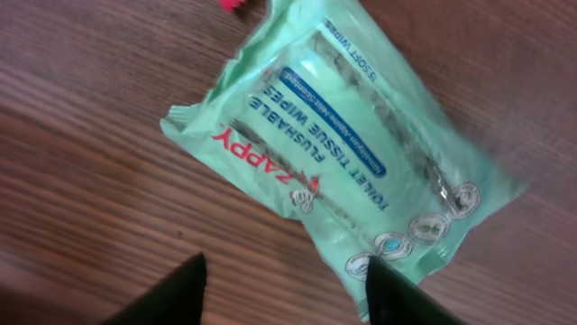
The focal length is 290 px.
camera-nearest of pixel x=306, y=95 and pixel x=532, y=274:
Pixel x=306, y=95
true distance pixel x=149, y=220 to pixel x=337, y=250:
0.096 meters
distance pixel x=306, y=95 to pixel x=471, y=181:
0.065 meters
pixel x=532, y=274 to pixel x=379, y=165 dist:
0.123 meters
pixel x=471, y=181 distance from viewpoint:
0.101 meters
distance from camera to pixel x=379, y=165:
0.097 meters
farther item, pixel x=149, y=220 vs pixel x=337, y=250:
Pixel x=149, y=220
